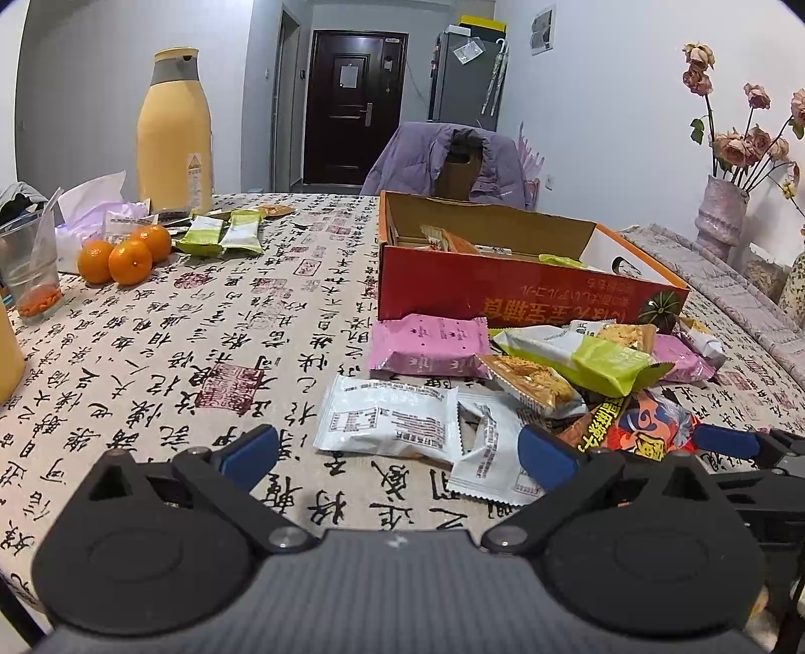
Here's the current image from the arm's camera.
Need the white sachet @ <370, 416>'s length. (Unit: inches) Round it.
The longest side of the white sachet @ <370, 416> is approximately 3 in.
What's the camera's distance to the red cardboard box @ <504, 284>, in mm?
The red cardboard box @ <504, 284> is at a depth of 298 mm.
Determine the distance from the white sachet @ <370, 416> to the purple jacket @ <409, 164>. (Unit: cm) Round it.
As the crow flies, the white sachet @ <370, 416> to the purple jacket @ <409, 164> is 118 cm.
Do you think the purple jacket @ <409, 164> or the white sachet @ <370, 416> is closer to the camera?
Of the purple jacket @ <409, 164> and the white sachet @ <370, 416>, the shallower in depth is the white sachet.
